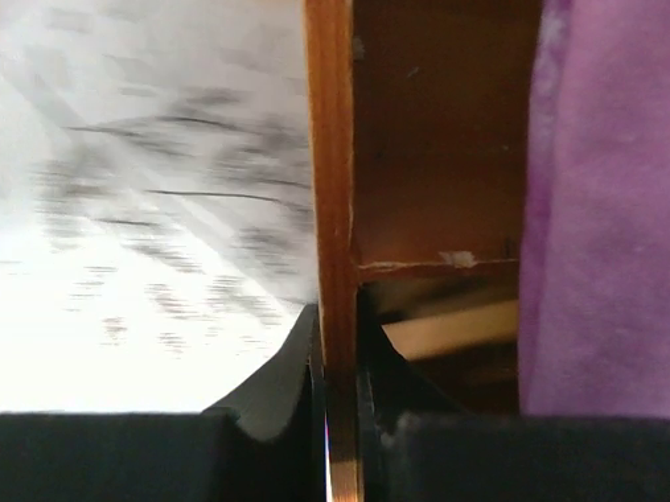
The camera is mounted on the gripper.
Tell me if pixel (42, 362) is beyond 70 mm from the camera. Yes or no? Yes.
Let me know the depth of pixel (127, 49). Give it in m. Its depth is about 0.107 m.
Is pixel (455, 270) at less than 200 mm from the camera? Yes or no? Yes.
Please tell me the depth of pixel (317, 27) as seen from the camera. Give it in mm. The depth is 75 mm.
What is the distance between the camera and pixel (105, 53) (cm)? Around 10.7 cm.
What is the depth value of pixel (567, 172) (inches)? Approximately 3.5 in.
